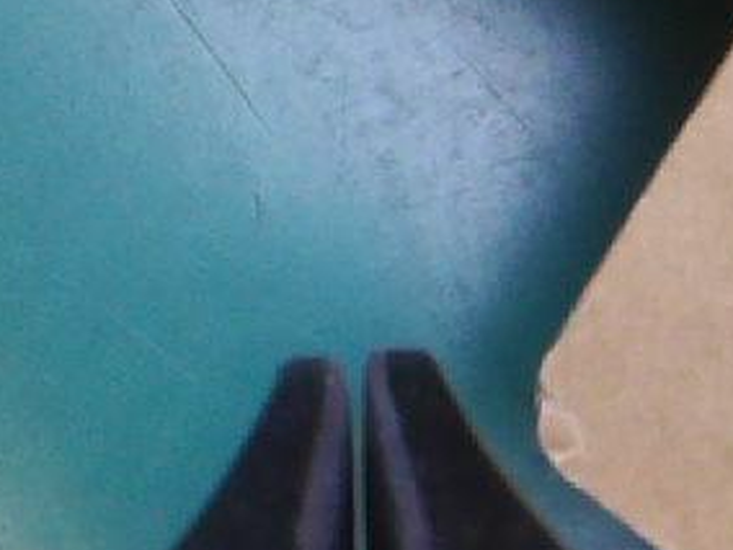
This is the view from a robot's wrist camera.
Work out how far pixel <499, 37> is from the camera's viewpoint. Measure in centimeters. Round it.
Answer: 25 cm.
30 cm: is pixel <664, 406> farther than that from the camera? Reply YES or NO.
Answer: NO.
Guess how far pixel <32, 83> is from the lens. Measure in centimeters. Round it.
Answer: 25 cm.
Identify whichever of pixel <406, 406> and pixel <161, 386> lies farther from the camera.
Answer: Pixel <161, 386>.
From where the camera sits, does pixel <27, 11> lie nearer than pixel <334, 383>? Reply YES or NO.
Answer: NO.
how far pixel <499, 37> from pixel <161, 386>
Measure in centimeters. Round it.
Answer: 10 cm.
